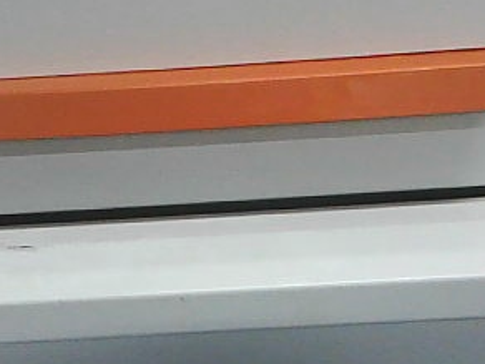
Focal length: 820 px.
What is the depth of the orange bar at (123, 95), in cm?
36.9
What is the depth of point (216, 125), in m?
0.357
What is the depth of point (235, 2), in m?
0.354
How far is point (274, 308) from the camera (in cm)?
34.5
